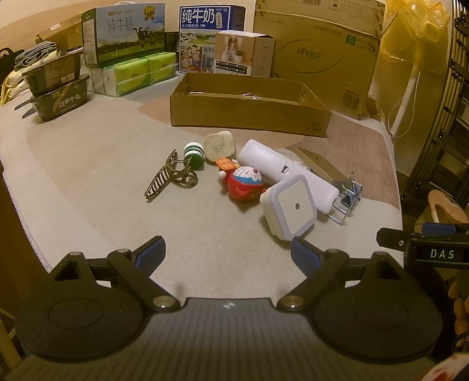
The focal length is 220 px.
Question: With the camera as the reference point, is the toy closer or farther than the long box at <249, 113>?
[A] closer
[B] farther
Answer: [A] closer

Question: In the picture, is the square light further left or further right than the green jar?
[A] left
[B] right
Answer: [B] right

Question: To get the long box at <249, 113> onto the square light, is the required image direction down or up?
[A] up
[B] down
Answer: [B] down

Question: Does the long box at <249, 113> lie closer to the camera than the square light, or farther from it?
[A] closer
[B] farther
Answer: [B] farther

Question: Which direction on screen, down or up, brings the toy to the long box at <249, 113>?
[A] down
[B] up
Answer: [B] up

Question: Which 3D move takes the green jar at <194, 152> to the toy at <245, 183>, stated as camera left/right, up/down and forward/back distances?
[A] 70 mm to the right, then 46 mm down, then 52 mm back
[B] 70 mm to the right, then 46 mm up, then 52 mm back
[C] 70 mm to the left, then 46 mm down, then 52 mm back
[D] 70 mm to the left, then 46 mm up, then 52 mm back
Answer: [A] 70 mm to the right, then 46 mm down, then 52 mm back

